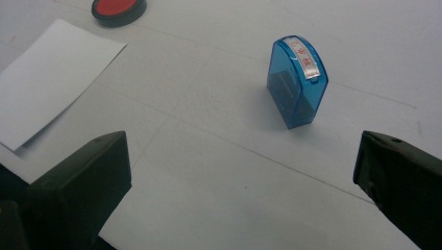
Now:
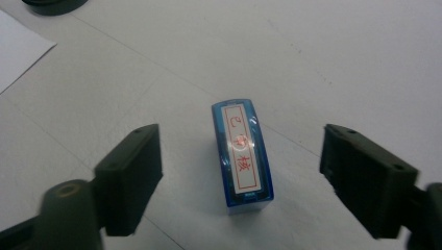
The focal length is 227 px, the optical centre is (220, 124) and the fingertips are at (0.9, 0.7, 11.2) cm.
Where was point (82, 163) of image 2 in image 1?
[169, 115]
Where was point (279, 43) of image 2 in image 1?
[297, 21]
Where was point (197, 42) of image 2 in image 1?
[235, 28]
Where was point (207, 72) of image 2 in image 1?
[248, 46]
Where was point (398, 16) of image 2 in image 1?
out of view
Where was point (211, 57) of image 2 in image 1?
[248, 36]
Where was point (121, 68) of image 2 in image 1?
[182, 52]
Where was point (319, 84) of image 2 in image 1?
[333, 42]
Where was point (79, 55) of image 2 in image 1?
[147, 49]
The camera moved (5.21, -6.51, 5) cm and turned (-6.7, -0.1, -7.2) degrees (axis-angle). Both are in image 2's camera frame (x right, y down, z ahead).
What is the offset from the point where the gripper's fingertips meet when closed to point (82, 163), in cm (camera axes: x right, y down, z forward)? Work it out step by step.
Match in image 1: (169, 115)
Lens distortion: small
With the camera's turn undone = (169, 115) rotated by (6.7, 0.1, 7.2) degrees = (172, 82)
Disparity in x = 172 − 82 = 90 px
Pixels from centre = 172 − 220 = -48 px
Depth = (focal length × move right − pixels from centre × move ahead) / disparity = (227 × 5.21 − (-48) × 5) / 90 = (1182.67 − (-240)) / 90 = 1422.67 / 90 = 15.8 cm
Right of the camera = (x − centre x) × depth / focal length = (82 − 220) × 15.8 / 227 = -9.6 cm
Down from the camera = (y − centre y) × depth / focal length = (163 − 124) × 15.8 / 227 = 2.7 cm
From the fingertips = (right, down, depth) − fingertips = (-9.6, 2.7, 15.8) − (0.9, 0.7, 11.2) = (-10.5, 2.0, 4.6) cm
Would the fingertips close on that exact spot? no
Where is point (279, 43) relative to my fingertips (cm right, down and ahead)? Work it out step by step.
Match in image 1: (297, 21)
Lens distortion: small
With the camera's turn undone = (297, 21) rotated by (6.7, 0.1, 7.2) degrees = (317, -1)
Disparity in y = -1 − 43 = -44 px
Pixels from centre = -1 − 124 = -125 px
Depth = (focal length × move down − pixels from centre × move ahead) / disparity = (227 × (-6.51) − (-125) × 5) / (-44) = (-1477.77 − (-625)) / (-44) = -852.77 / (-44) = 19.4 cm
Right of the camera = (x − centre x) × depth / focal length = (279 − 220) × 19.4 / 227 = 5.0 cm
Down from the camera = (y − centre y) × depth / focal length = (43 − 124) × 19.4 / 227 = -6.9 cm
From the fingertips = (right, down, depth) − fingertips = (5.0, -6.9, 19.4) − (0.9, 0.7, 11.2) = (4.1, -7.6, 8.2) cm
Would the fingertips close on that exact spot? no
